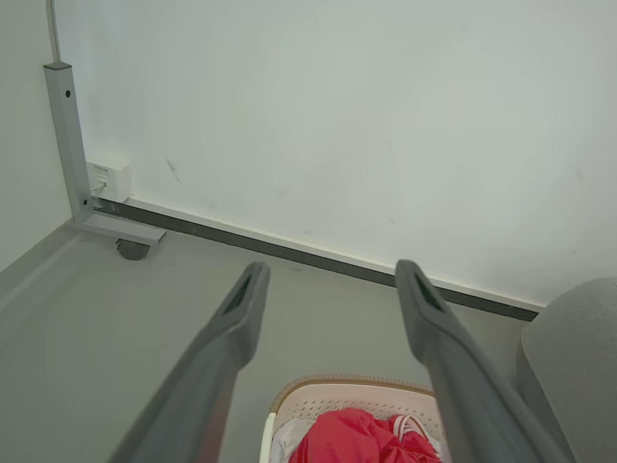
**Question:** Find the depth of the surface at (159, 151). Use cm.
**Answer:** around 74.2 cm

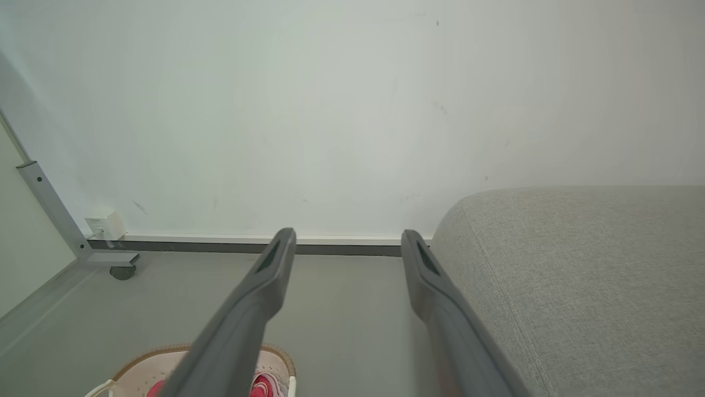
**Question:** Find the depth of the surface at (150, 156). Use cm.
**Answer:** around 73.4 cm

